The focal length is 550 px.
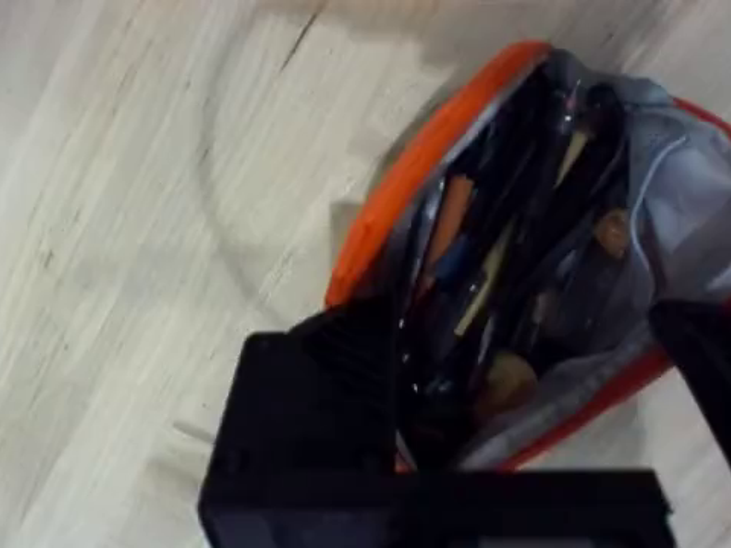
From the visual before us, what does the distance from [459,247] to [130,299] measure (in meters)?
0.182

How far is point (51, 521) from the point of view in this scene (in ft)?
1.159

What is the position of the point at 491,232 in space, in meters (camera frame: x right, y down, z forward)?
(0.055, -0.018, 0.239)

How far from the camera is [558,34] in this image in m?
0.248

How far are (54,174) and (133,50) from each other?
0.251 feet

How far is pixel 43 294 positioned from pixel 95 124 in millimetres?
99

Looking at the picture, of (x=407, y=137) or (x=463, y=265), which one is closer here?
(x=463, y=265)

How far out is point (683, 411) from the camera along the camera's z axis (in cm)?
28.7

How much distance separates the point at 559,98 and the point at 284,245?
0.492 ft

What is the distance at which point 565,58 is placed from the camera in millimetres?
214

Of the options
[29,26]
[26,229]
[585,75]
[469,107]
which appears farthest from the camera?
[26,229]

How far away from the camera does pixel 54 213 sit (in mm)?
301

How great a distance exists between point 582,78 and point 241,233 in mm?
177

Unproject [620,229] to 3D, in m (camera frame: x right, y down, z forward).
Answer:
(0.108, -0.019, 0.229)

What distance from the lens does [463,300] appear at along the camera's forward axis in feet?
0.802

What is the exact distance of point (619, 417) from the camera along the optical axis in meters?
0.292

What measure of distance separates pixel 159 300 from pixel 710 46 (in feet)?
0.976

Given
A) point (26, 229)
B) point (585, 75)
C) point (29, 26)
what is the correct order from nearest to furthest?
point (585, 75)
point (29, 26)
point (26, 229)

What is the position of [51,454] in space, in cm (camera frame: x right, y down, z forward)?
(-18.6, 10.7, 34.0)

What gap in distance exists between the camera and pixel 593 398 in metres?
0.220

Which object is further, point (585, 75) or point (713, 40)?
point (713, 40)

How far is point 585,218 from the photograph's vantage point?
23.3 centimetres

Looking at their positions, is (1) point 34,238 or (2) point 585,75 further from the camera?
(1) point 34,238
